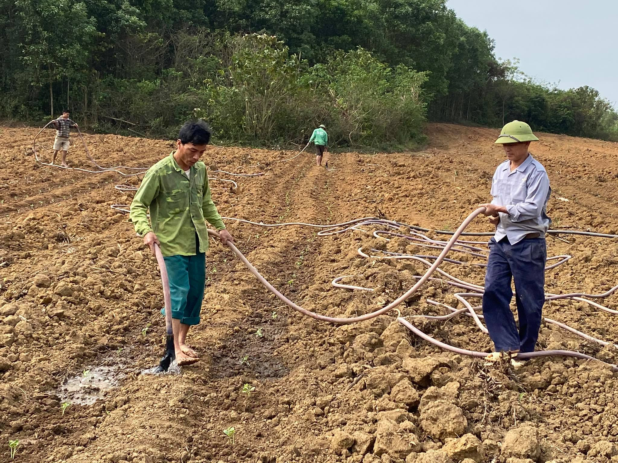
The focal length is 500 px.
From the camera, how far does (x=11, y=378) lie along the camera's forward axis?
11.6 ft

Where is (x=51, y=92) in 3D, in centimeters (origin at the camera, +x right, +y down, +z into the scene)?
(-1054, -572, 2047)

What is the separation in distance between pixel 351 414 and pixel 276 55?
1868 centimetres

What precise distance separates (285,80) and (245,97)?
1.77 m

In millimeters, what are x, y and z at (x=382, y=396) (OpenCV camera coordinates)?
(490, 1103, 3336)

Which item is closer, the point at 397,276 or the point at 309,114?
the point at 397,276

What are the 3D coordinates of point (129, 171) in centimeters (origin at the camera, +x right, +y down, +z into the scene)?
(-438, -148, 1219)

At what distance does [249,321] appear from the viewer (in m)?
4.84

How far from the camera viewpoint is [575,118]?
41125 mm

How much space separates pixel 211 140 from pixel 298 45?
1155cm

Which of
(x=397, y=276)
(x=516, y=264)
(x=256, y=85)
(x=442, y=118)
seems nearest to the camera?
(x=516, y=264)

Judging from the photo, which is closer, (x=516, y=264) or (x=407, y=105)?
(x=516, y=264)

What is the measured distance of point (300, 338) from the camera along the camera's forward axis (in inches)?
177

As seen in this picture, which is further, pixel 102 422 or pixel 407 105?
pixel 407 105

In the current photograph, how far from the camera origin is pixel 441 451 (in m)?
2.70

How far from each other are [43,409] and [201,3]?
28.3m

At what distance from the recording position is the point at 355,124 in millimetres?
22328

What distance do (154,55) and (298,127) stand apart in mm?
8680

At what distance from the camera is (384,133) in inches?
957

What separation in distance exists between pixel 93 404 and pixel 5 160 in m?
10.5

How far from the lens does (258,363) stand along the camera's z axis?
409 cm

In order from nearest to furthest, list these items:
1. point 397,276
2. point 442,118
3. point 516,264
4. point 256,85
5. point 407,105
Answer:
1. point 516,264
2. point 397,276
3. point 256,85
4. point 407,105
5. point 442,118

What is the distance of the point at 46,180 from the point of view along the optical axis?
1056cm
